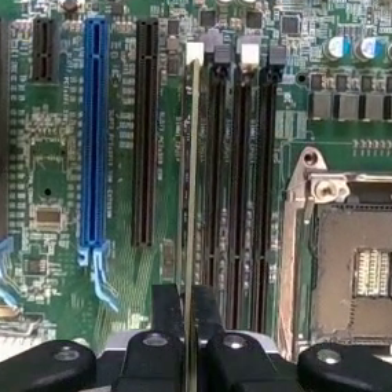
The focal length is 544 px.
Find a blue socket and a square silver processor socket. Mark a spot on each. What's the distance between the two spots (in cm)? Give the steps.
Blue socket: pixel (94, 142), depth ≈ 21.3 cm
Square silver processor socket: pixel (376, 267), depth ≈ 22.1 cm
Difference across the image ≈ 12.6 cm
Depth difference = 22.1 - 21.3 = 0.8 cm
Total distance = √(difference across the image² + depth difference²) = √(12.6² + 0.8²) = 12.6 cm
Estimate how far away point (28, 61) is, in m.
0.219
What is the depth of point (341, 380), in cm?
9.5
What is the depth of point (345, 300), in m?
0.221
